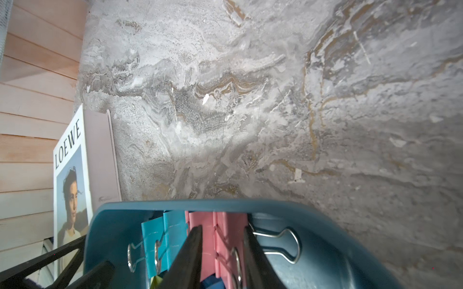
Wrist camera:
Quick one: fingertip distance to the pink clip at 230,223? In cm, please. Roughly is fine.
~3 cm
